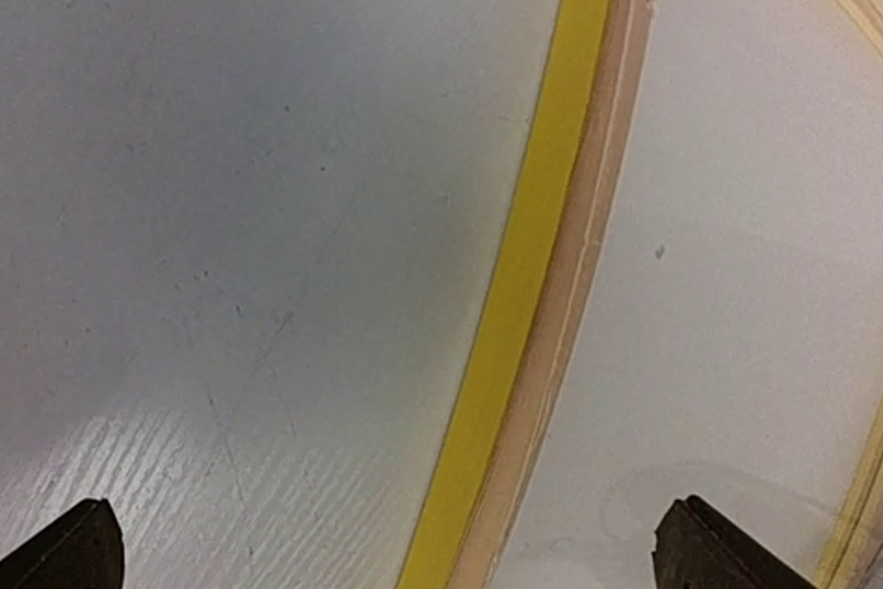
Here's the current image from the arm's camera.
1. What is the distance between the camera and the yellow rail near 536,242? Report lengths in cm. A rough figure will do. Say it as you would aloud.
sixteen centimetres
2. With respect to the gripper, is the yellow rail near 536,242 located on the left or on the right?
right
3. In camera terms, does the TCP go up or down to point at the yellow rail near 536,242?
up
